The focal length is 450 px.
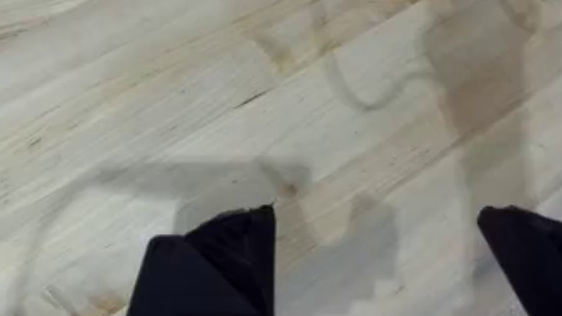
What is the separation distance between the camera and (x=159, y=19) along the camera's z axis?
38.8 cm

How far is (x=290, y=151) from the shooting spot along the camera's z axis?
1.289ft

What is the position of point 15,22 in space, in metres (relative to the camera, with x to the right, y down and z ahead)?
(-0.212, -0.107, 0.364)

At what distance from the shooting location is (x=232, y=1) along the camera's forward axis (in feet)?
1.325

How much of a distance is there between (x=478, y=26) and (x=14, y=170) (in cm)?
43.4

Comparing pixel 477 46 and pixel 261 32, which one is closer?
pixel 261 32

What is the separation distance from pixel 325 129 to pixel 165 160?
0.141 m

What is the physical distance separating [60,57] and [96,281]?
18.2 cm

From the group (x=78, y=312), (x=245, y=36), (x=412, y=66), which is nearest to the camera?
(x=78, y=312)

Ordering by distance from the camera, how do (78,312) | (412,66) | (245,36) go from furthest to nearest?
(412,66), (245,36), (78,312)

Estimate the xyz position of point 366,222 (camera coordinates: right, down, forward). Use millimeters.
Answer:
(75, 57, 397)

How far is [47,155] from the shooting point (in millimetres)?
353

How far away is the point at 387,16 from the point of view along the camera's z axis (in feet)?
1.419

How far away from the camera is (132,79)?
37.5cm

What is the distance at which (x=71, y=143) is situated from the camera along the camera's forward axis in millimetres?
358

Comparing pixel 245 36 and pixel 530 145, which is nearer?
pixel 245 36

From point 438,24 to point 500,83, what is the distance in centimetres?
8.4

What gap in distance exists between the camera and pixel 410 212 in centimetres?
40.7

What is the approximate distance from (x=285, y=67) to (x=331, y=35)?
0.054m

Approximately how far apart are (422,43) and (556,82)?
0.483 ft

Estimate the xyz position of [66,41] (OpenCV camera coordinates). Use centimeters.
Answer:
(-17.4, -9.4, 37.0)

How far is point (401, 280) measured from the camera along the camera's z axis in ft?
1.296

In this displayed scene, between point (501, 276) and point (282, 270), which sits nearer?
point (282, 270)
